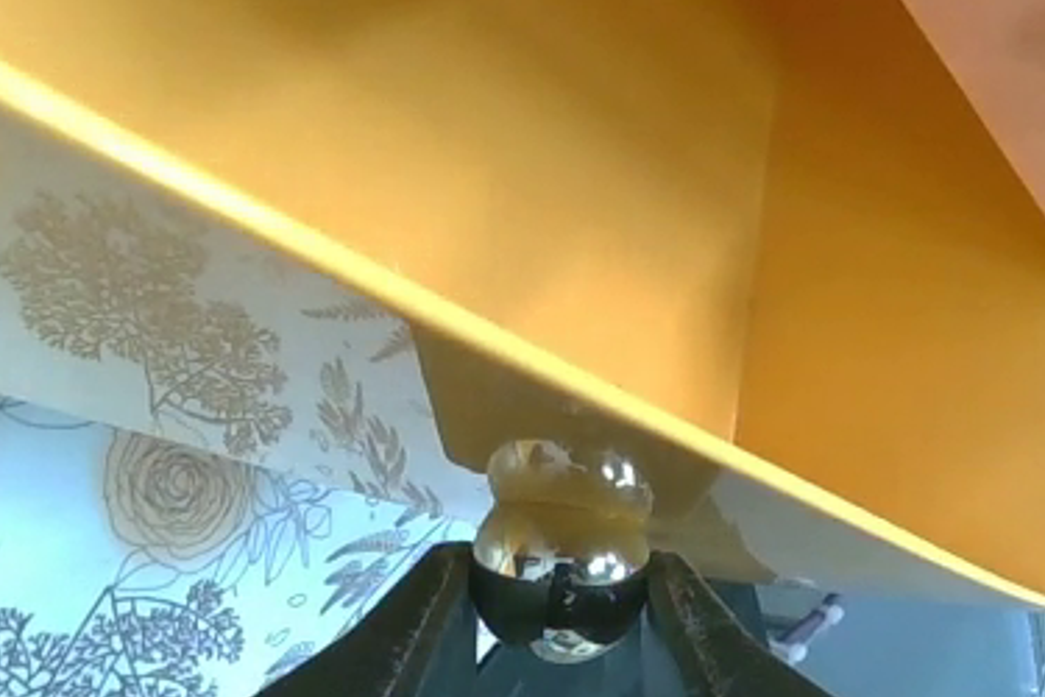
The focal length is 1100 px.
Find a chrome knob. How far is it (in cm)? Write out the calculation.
Position in the image: (561, 547)
Endpoints: (548, 660), (572, 455)
Size in pixels = √((572 - 548)² + (660 - 455)²) = 206 px
Physical size ≈ 2.5 cm
Distance from the camera = focal length · physical size / size in pixels = 1100 · 2.5 / 206 = 13.3 cm
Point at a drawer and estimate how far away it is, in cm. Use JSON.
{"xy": [360, 121], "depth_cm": 17.4}
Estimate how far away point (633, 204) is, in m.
0.222
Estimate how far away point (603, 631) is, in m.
0.132
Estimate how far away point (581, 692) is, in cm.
37.8
